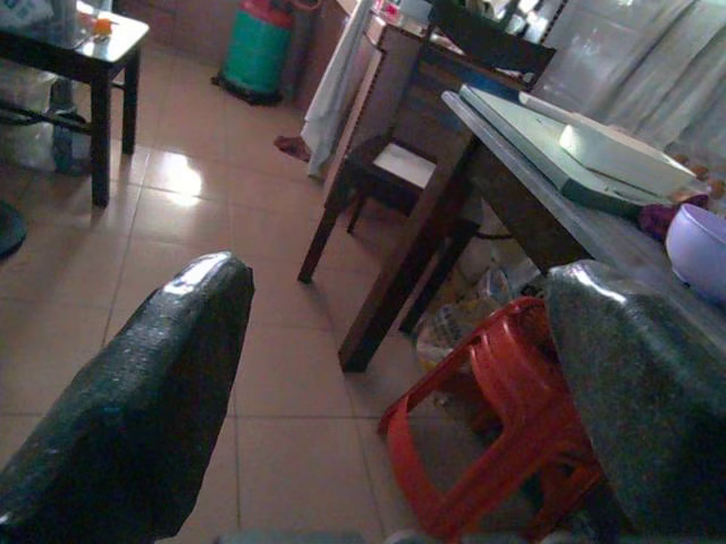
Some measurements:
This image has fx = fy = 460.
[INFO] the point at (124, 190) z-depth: 1351 millimeters
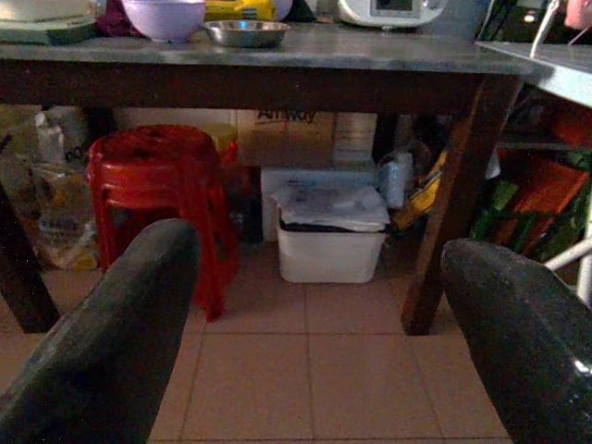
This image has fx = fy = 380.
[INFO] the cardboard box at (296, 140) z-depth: 1167 millimeters
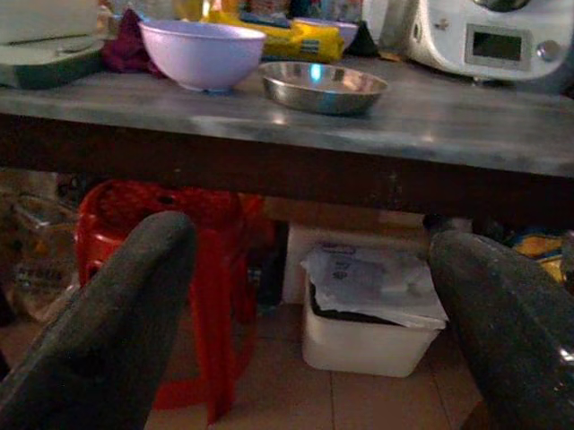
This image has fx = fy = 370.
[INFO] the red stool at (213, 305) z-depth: 656 millimeters
